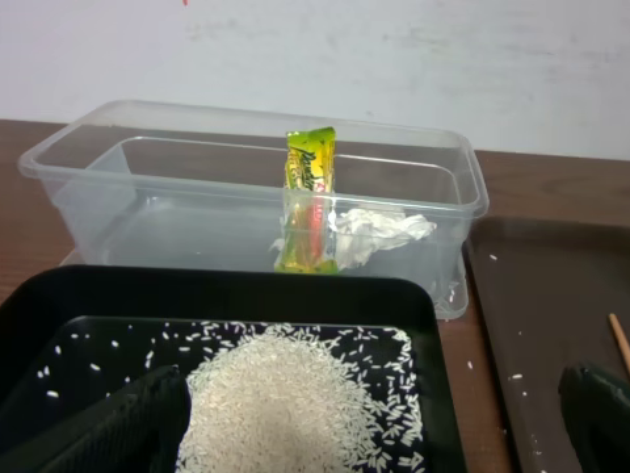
[request] How far is the shallow black rectangular tray seen at [127, 296] displaced sideways from the gripper fingers? (Unit: cm) Positive means right.
[reply] -17.3
